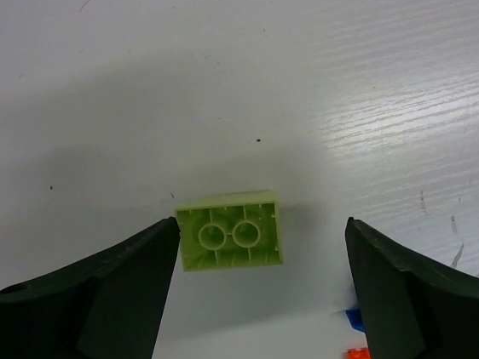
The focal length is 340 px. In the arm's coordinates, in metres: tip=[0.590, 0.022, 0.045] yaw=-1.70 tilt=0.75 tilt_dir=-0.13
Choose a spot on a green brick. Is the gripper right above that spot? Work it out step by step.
Green brick: pixel (230, 230)
Spot straight below the gripper: (261, 222)
Error right in the picture ~ -0.014 m
Error up in the picture ~ -0.005 m
Picture right, in the arm's axes = (cos(yaw), sin(yaw)) = (cos(-1.70), sin(-1.70)) = (-0.129, -0.992)
Picture up, in the arm's axes = (-sin(yaw), cos(yaw)) = (0.992, -0.129)
Move = error right * picture right + error up * picture up = -0.014 * (-0.129, -0.992) + (-0.005) * (0.992, -0.129) = (-0.003, 0.015) m
Target = tip + move = (0.590, 0.022) + (-0.003, 0.015) = (0.587, 0.037) m
Distance to move = sqrt((-0.003)**2 + 0.015**2) = 0.015 m
Lined up (within 0.02 m)? 0.015 < 0.02, so yes
